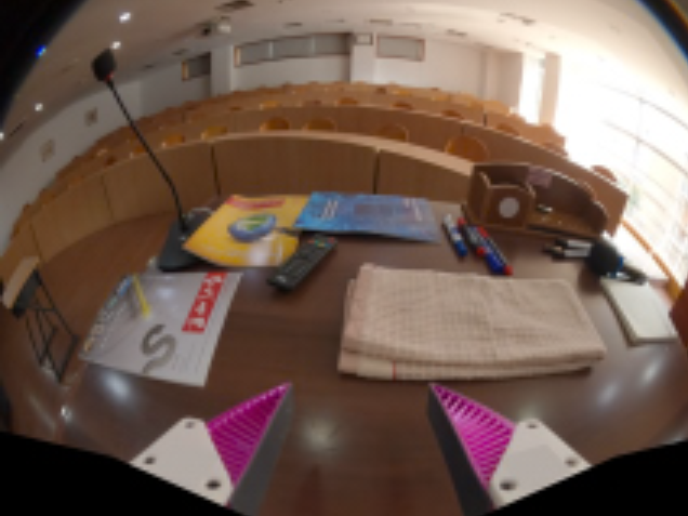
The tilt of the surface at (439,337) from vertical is 86°.
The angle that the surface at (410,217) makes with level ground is 4°.
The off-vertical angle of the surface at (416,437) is 90°.
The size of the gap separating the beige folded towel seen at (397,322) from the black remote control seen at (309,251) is 6.9 centimetres.
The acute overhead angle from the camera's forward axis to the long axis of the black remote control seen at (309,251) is 17°.
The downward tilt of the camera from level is 35°.
